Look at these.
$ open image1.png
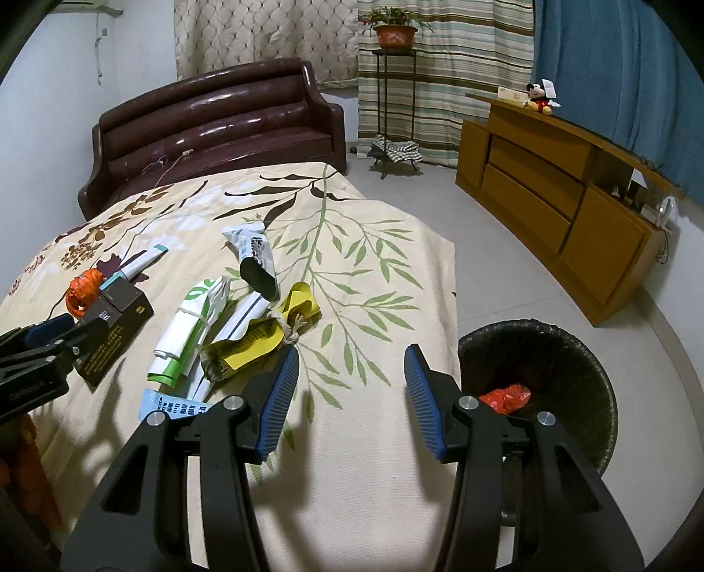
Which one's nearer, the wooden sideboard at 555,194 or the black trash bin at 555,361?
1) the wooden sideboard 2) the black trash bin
2) the black trash bin
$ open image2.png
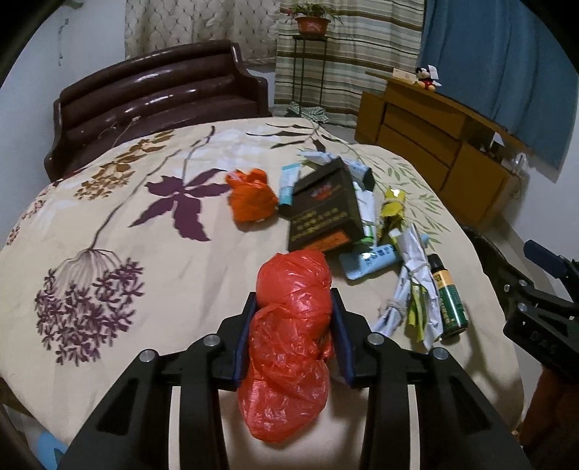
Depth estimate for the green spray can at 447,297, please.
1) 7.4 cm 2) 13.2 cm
2) 13.2 cm
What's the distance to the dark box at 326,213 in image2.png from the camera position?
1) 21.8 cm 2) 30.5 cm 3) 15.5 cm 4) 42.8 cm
3) 15.5 cm
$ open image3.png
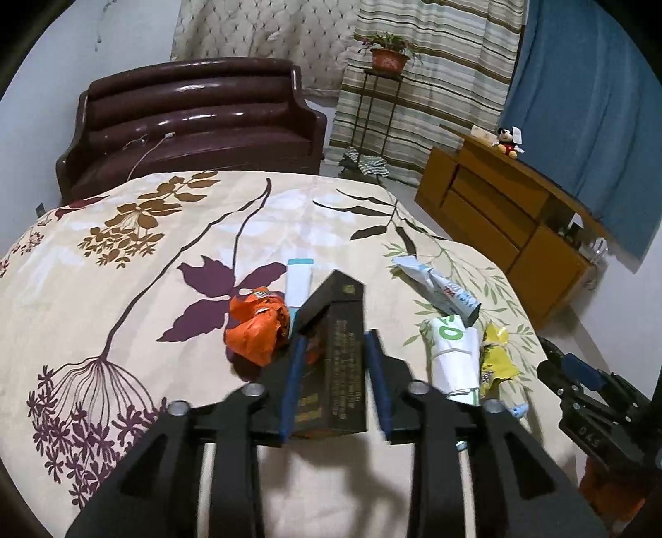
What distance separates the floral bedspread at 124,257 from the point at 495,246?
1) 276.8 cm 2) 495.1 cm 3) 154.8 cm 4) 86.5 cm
3) 154.8 cm
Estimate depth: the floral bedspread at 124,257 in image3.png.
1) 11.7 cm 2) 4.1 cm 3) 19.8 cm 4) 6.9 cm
3) 19.8 cm
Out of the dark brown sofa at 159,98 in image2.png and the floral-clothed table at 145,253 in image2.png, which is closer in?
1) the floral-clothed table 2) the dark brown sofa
1) the floral-clothed table
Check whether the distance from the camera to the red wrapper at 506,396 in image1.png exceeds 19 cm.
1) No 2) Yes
2) Yes
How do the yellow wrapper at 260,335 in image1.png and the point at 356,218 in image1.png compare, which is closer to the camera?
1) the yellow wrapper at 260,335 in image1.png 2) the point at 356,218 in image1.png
1) the yellow wrapper at 260,335 in image1.png
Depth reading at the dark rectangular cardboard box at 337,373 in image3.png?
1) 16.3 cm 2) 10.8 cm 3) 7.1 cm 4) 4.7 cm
2) 10.8 cm
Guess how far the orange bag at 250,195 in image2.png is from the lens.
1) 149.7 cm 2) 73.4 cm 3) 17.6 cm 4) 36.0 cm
3) 17.6 cm
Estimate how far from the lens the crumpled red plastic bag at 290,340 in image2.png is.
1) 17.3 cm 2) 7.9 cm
2) 7.9 cm
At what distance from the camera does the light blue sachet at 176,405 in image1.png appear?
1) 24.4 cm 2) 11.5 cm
2) 11.5 cm
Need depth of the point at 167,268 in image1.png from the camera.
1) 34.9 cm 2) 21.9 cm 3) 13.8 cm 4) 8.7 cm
2) 21.9 cm
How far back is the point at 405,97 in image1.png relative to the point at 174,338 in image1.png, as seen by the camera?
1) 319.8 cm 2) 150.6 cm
2) 150.6 cm
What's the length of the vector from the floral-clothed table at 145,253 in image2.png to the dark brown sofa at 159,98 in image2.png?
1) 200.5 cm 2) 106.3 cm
1) 200.5 cm
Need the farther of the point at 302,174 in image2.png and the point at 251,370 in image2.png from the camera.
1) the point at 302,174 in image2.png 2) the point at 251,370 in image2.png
1) the point at 302,174 in image2.png
